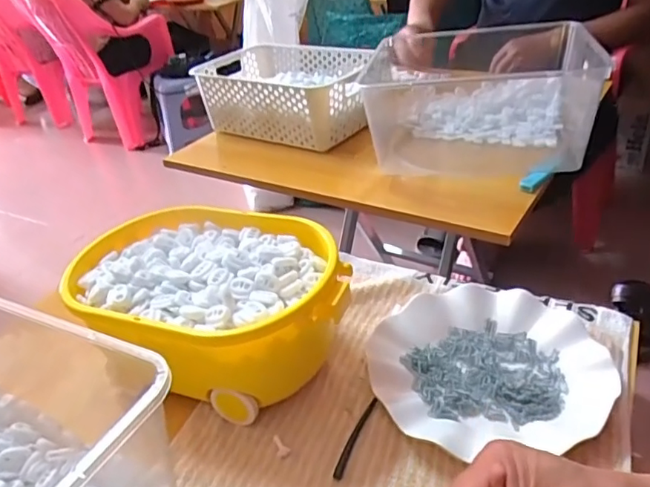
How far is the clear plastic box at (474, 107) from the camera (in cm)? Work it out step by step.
Edge pixels: (356, 81), (612, 64)
Real span ~ 38.4 cm
Span in the image = sqrt((612 - 356)**2 + (81 - 64)**2) = 257 px
Focal length ~ 540 px
Distance from the camera = focal length * real span / span in the image = 540 * 38.4 / 257 = 80.7 cm
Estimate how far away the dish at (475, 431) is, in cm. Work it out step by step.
Edge pixels: (367, 372), (620, 374)
Real span ~ 21.0 cm
Span in the image = sqrt((620 - 367)**2 + (374 - 372)**2) = 253 px
Distance from the camera = focal length * real span / span in the image = 540 * 21.0 / 253 = 44.8 cm
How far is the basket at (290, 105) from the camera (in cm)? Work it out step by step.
Edge pixels: (199, 91), (362, 101)
Real span ~ 29.0 cm
Span in the image = sqrt((362 - 199)**2 + (101 - 91)**2) = 163 px
Distance from the camera = focal length * real span / span in the image = 540 * 29.0 / 163 = 96.1 cm
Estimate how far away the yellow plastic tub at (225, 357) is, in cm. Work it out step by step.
Edge pixels: (59, 294), (349, 294)
Real span ~ 25.7 cm
Span in the image = 349 - 59 = 290 px
Distance from the camera = focal length * real span / span in the image = 540 * 25.7 / 290 = 47.9 cm
